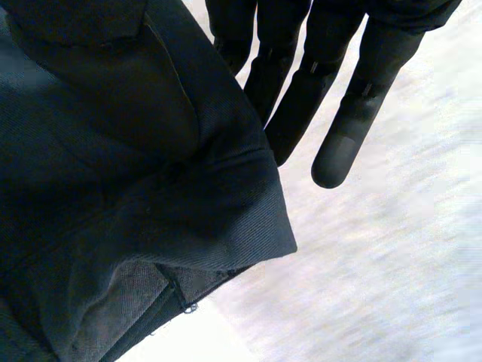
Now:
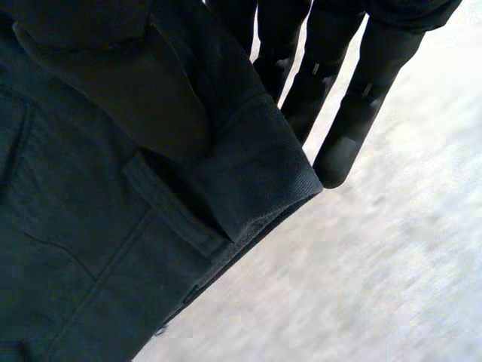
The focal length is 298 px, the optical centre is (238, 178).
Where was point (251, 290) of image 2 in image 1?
[299, 174]
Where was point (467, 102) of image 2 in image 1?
out of view
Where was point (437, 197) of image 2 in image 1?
out of view
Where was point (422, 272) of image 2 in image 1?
[478, 172]
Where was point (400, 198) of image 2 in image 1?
[472, 93]
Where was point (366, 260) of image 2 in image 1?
[417, 155]
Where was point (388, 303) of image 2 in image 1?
[433, 197]
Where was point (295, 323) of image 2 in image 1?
[336, 206]
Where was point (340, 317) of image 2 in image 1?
[381, 205]
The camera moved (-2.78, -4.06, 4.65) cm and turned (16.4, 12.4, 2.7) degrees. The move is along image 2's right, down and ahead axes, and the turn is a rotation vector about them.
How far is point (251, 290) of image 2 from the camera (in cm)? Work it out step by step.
In image 1: (299, 174)
Lens distortion: small
Corrected for the turn = (299, 174) rotated by (-16.4, -12.4, -2.7) degrees = (236, 259)
Disparity in y = 259 - 290 = -31 px
Pixels from centre = 259 - 178 = 81 px
Depth = (focal length × move down - pixels from centre × move ahead) / disparity = (298 × (-4.06) - 81 × 4.65) / (-31) = (-1209.88 - 376.65) / (-31) = -1586.53 / (-31) = 51.2 cm
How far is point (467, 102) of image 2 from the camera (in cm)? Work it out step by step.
In image 1: out of view, so can't triangulate
Estimated depth ≈ 61.5 cm
